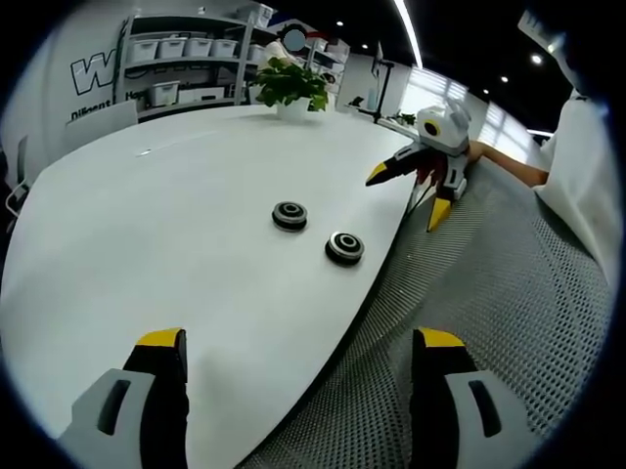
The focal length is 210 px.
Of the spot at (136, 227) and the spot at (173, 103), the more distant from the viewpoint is the spot at (173, 103).
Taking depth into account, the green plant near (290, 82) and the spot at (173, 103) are 72 inches apart.
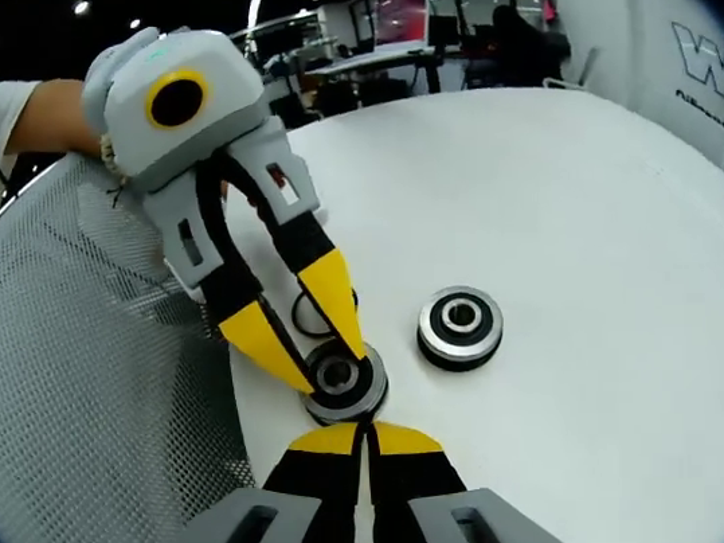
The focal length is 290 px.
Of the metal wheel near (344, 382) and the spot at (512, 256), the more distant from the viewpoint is the spot at (512, 256).
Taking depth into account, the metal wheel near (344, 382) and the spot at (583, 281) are 6 inches apart.
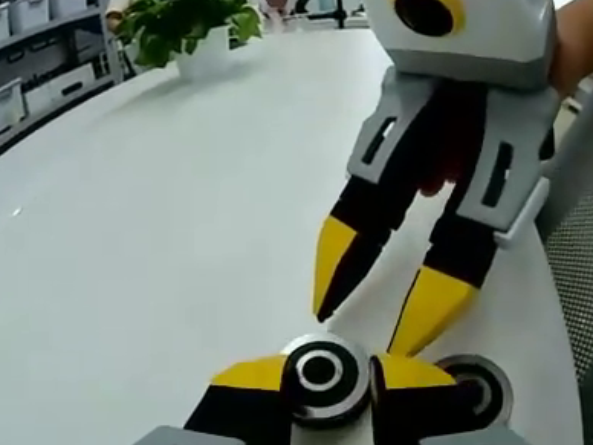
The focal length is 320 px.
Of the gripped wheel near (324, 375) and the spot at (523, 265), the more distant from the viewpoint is the spot at (523, 265).
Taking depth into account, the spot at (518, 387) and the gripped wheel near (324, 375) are 4 inches apart.
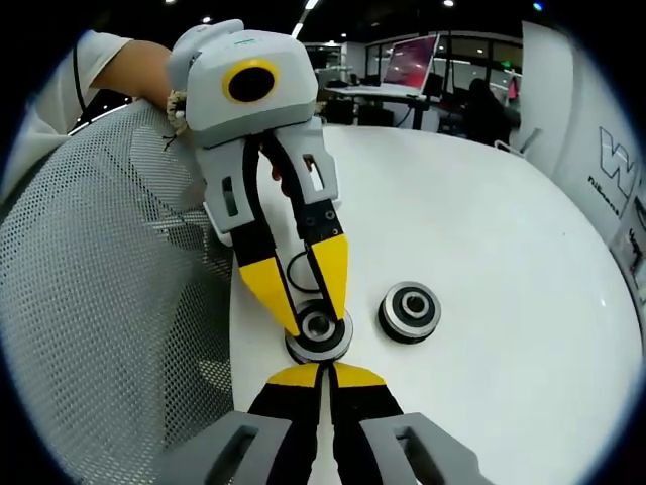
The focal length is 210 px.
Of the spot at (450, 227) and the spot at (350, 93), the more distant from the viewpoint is the spot at (350, 93).
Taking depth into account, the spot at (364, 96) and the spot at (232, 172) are 22 inches apart.
